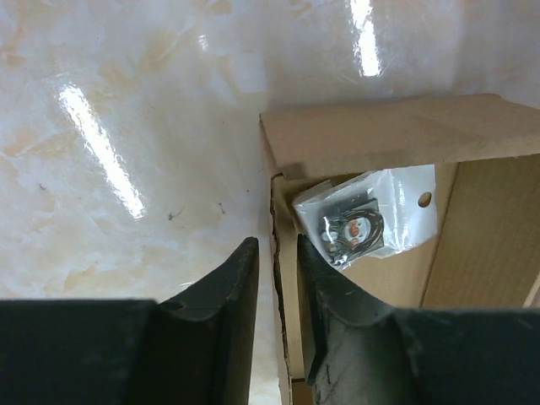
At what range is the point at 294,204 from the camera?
0.138 m

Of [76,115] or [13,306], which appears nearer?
[13,306]

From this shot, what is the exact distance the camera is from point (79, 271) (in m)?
0.161

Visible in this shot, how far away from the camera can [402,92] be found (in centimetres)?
13.6

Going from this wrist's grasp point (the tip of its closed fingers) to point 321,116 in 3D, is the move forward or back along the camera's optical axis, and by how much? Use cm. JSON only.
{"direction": "back", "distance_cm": 2.6}

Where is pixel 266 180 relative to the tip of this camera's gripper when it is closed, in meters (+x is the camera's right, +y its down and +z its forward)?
(-0.005, -0.029, -0.001)

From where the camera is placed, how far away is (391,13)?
12.1cm

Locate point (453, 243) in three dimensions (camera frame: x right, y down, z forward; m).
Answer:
(0.087, 0.020, 0.160)

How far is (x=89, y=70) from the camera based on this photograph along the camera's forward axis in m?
0.120

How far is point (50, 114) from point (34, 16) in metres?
0.033

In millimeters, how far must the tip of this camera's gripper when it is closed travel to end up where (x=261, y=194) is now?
24

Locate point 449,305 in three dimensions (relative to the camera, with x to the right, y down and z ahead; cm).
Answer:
(9.1, 5.3, 17.1)

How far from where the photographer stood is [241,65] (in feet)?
0.408

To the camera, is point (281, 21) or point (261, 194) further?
point (261, 194)

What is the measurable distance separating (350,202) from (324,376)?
0.283 feet

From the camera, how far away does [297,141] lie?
0.101 meters

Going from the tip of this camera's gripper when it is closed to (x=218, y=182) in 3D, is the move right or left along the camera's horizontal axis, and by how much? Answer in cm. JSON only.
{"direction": "left", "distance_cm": 2.6}

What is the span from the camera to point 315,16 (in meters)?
0.119

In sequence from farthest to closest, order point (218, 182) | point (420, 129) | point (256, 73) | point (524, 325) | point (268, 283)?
1. point (268, 283)
2. point (218, 182)
3. point (256, 73)
4. point (420, 129)
5. point (524, 325)

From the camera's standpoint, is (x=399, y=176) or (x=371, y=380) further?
(x=399, y=176)

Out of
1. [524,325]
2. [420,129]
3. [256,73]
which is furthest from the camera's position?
[256,73]

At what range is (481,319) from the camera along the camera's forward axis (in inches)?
1.29

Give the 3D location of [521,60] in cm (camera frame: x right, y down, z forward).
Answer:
(10.1, -5.9, 13.4)

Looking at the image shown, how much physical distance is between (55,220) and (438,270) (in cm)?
19.0

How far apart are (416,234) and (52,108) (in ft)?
0.535

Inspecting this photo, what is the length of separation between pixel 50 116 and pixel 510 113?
0.553ft

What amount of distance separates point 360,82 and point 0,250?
17.7 cm
